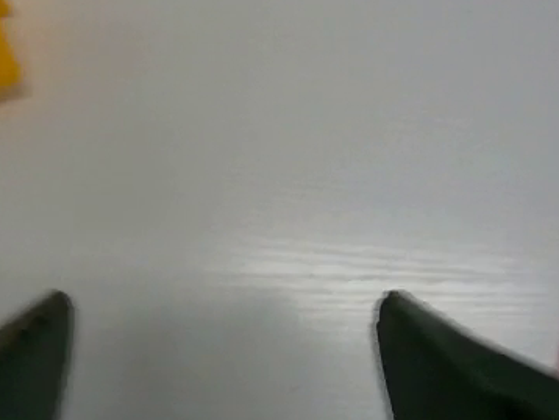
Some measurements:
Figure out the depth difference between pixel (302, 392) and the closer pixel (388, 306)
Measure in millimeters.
170mm
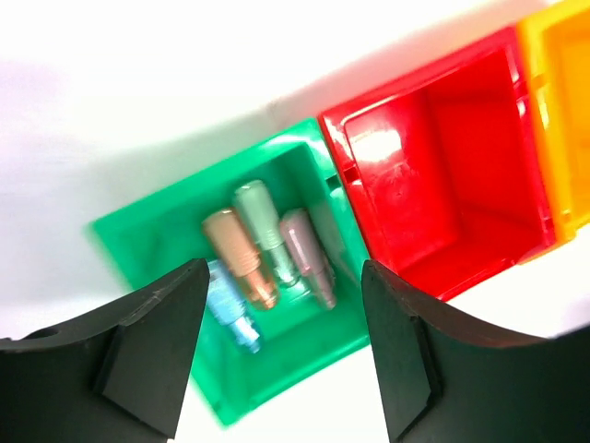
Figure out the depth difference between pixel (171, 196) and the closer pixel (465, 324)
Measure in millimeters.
89mm
